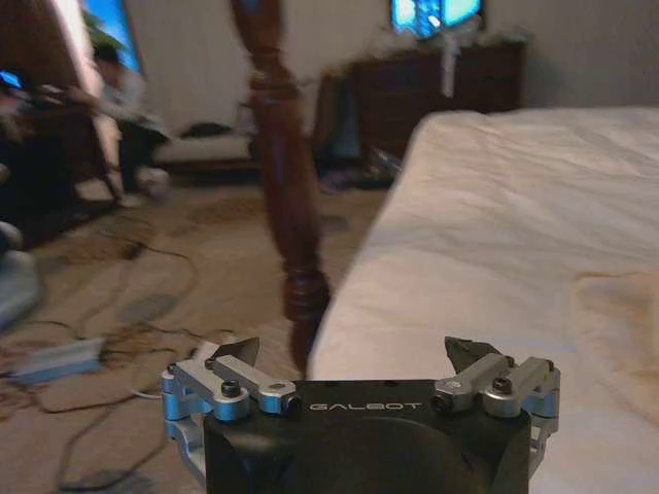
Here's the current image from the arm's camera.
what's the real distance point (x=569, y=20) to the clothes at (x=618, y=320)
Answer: Approximately 3.42 m.
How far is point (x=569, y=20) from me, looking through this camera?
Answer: Approximately 2.91 m.
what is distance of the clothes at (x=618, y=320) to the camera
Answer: Approximately 0.36 m.
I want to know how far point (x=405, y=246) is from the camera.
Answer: Approximately 0.54 m.
